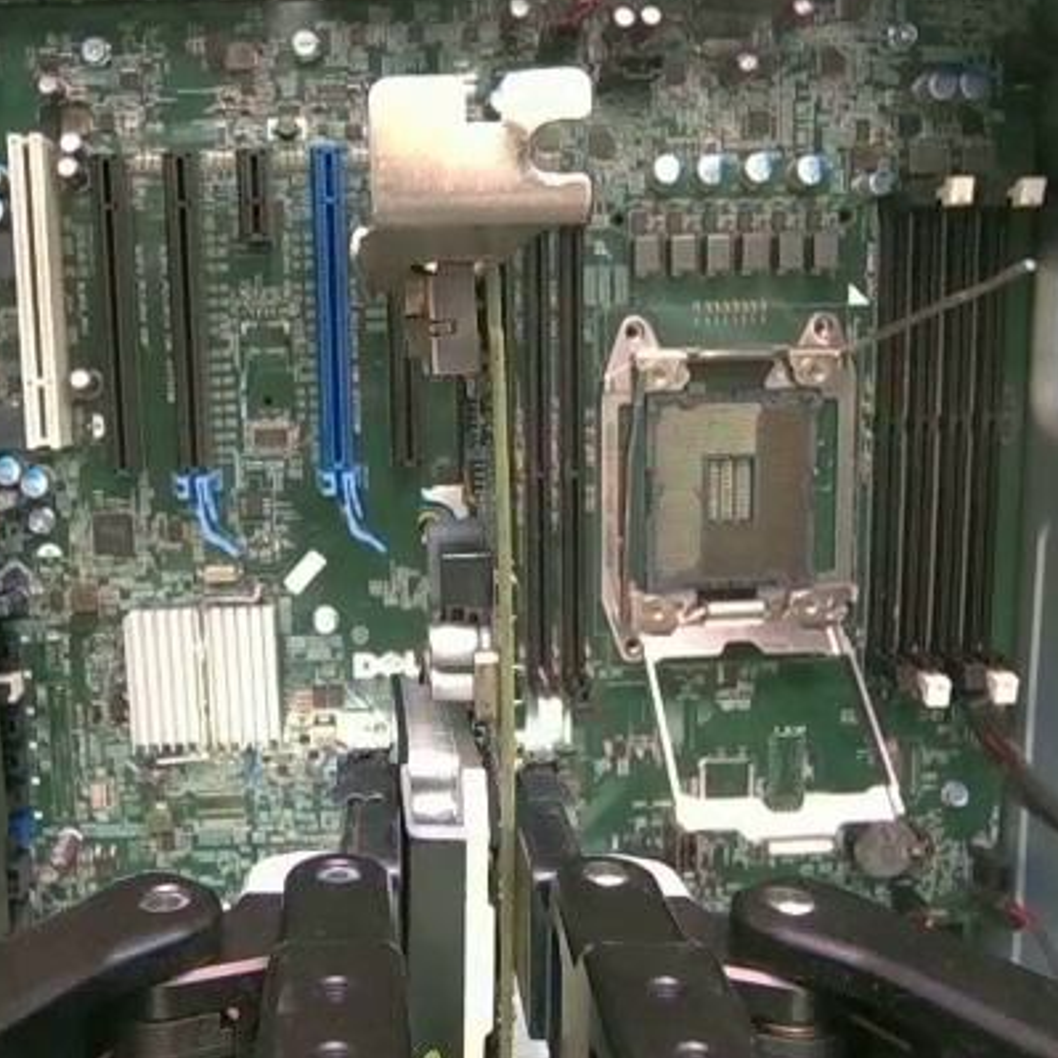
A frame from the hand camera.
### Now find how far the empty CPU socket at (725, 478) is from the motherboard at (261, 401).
approx. 139mm

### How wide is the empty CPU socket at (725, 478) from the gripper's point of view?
approx. 77mm

